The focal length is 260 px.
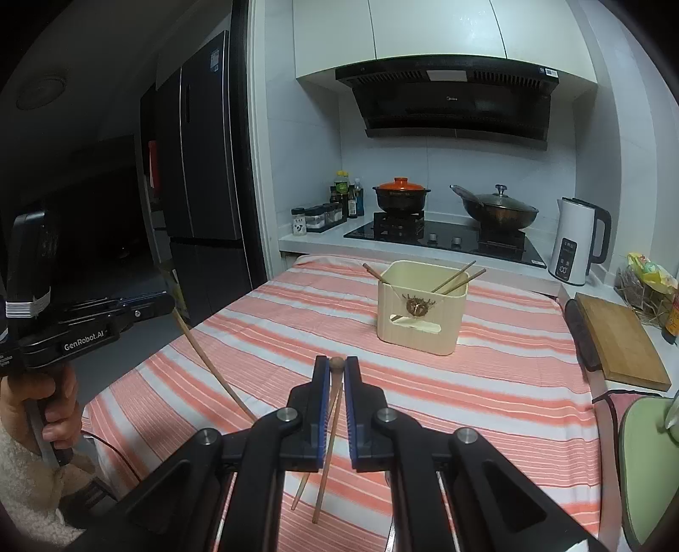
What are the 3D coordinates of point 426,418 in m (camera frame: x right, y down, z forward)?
(0.132, 0.179, 0.328)

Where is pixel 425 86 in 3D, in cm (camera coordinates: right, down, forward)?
(37.4, -86.2, 78.2)

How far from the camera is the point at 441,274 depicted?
504 millimetres

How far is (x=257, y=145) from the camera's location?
0.81 meters

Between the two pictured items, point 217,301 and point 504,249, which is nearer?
point 504,249

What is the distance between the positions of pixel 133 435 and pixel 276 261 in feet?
2.79

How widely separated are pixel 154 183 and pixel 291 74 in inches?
45.88

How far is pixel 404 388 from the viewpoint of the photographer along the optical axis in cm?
38.6

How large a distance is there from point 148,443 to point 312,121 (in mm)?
1302

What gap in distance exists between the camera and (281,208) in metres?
1.00

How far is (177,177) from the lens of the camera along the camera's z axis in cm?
116.3

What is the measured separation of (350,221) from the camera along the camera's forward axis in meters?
1.26

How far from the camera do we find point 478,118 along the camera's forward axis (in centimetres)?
78.7

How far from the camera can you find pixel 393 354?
46.1 centimetres

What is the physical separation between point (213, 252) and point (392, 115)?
108.7 centimetres

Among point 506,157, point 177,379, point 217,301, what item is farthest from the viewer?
point 217,301

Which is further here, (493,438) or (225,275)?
(225,275)

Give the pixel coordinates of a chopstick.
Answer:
(212, 365)
